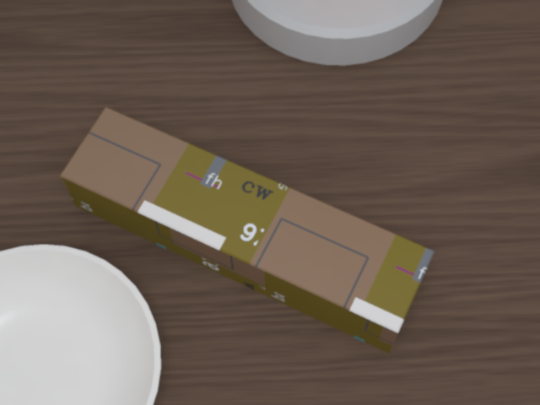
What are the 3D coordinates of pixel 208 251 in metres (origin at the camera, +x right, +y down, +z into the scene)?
(-0.031, 0.025, 0.439)

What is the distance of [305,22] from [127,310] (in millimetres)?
191

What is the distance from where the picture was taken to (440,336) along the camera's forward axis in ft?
1.474

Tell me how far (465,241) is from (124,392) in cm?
19.9

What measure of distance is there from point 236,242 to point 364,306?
71mm

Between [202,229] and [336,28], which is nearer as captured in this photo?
[202,229]

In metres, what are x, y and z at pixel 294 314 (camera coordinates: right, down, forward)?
(0.013, 0.059, 0.455)

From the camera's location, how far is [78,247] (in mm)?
473

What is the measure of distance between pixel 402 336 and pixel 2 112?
266mm

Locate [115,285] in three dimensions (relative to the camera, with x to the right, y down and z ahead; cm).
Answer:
(-7.9, 4.3, 44.0)

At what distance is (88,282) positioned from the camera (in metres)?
0.447

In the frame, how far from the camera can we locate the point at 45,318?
452mm

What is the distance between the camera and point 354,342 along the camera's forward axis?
1.471 feet

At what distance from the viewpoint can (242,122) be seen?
1.656 ft

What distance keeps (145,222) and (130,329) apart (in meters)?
0.056

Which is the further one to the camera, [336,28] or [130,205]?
[336,28]

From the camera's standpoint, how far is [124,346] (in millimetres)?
439

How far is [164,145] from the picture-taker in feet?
1.489

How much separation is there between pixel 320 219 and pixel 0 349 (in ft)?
0.586

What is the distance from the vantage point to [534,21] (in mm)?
532
